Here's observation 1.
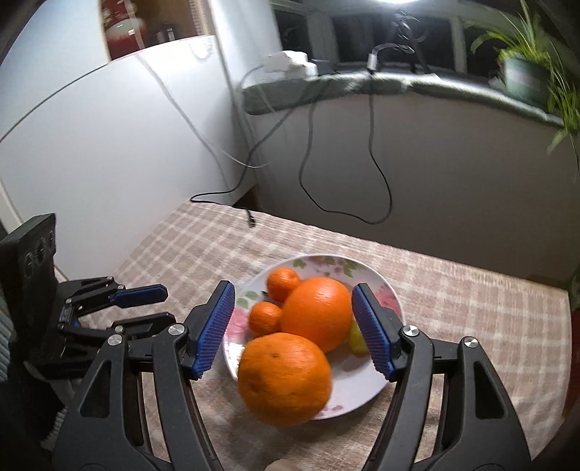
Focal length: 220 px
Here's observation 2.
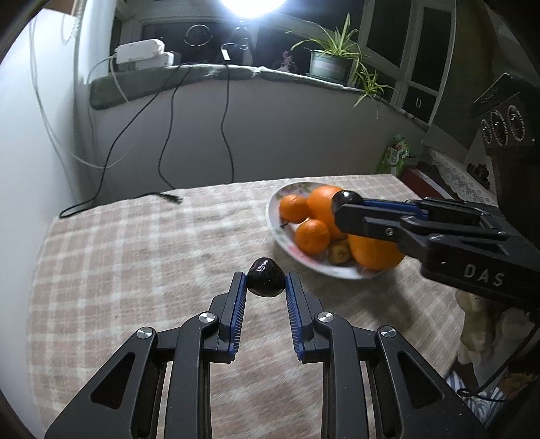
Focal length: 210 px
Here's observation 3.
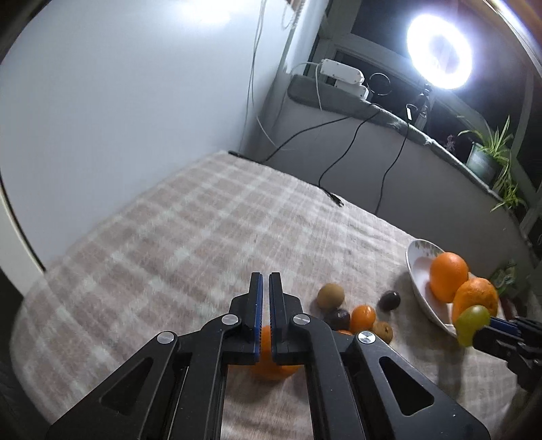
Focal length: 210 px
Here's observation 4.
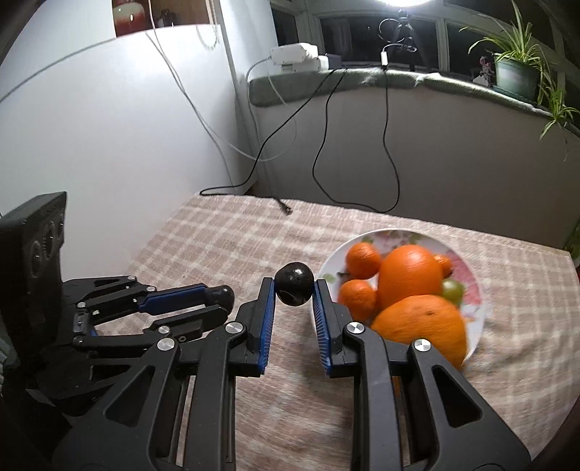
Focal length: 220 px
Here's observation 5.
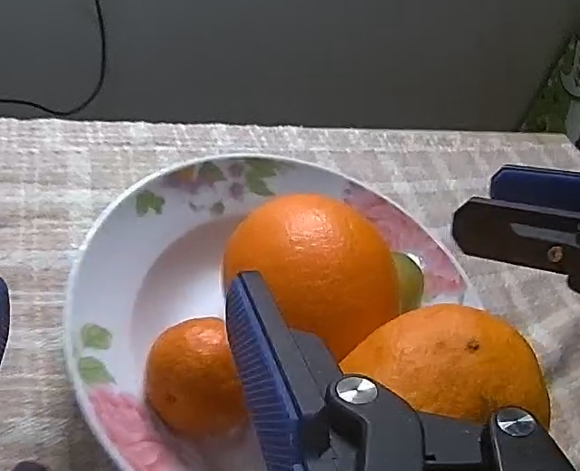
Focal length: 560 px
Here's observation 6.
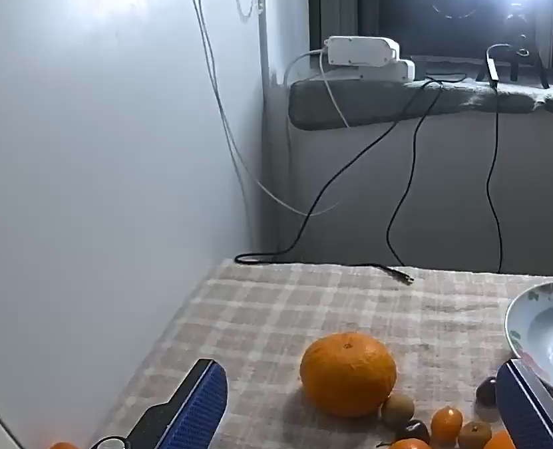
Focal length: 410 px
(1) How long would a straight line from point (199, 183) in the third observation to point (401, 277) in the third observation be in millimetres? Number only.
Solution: 311
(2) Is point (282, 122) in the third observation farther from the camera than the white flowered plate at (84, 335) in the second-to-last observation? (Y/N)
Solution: Y
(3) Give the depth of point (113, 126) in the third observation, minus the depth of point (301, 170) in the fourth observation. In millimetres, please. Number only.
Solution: -472
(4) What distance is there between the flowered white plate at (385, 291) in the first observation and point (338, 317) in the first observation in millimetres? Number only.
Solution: 69
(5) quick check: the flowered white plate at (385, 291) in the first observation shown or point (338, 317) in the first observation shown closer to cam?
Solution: point (338, 317) in the first observation shown
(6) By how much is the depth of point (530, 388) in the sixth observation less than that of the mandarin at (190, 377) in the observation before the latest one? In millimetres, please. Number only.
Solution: 85
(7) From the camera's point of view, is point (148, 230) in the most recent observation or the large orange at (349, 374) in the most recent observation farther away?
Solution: point (148, 230) in the most recent observation
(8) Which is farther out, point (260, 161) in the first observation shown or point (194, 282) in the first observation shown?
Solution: point (260, 161) in the first observation shown
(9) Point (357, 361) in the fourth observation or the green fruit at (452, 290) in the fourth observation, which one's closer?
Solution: point (357, 361) in the fourth observation
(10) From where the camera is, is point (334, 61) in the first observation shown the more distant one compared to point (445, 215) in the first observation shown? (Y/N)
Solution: Y
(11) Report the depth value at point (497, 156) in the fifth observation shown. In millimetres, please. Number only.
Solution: 421
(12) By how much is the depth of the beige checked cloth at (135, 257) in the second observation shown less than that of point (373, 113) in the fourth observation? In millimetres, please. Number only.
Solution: 233
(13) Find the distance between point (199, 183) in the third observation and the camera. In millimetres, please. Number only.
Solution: 274
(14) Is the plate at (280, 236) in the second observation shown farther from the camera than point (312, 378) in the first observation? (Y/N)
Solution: Y
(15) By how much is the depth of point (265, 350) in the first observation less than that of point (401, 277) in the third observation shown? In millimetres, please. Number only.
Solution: 106
